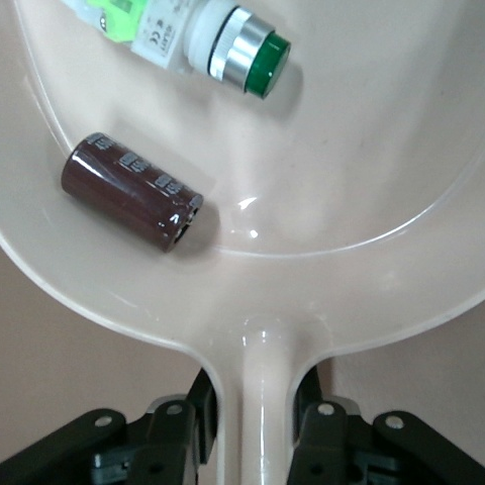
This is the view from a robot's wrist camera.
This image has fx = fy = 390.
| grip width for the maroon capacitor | 28mm |
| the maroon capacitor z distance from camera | 161mm |
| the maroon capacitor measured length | 55mm |
